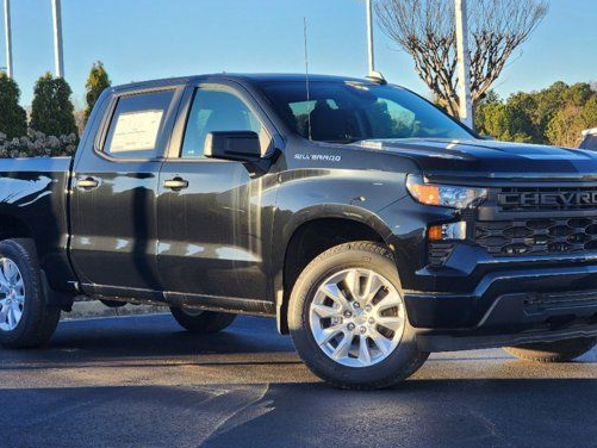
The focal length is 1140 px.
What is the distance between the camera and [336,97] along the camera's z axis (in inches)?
304

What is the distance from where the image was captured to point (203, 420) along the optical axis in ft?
19.6

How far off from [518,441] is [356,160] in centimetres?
205

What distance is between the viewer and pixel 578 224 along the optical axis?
21.8 feet

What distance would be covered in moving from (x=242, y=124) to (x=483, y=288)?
2.14m

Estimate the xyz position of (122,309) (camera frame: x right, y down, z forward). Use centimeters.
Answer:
(-183, 89, 1191)

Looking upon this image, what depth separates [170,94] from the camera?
26.4 feet

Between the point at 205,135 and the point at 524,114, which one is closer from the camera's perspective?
the point at 205,135

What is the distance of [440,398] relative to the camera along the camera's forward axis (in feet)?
21.1

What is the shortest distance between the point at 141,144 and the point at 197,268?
1.15 metres

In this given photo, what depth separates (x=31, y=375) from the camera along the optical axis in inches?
300

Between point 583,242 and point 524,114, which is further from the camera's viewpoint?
point 524,114

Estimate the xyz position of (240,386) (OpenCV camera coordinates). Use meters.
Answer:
(-0.36, 0.99, 6.99)

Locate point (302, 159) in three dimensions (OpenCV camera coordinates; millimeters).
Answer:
(22, -396, 6966)

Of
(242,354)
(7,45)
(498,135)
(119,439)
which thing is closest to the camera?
(119,439)

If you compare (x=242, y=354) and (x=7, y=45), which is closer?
(x=242, y=354)

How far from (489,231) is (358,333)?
3.31 feet

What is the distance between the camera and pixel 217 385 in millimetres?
7061

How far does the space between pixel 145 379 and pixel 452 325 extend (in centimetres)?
217

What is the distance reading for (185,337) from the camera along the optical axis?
31.6ft

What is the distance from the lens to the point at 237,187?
7266mm

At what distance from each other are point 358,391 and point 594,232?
167 centimetres

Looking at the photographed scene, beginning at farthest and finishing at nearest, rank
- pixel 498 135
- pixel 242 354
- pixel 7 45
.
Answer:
1. pixel 498 135
2. pixel 7 45
3. pixel 242 354
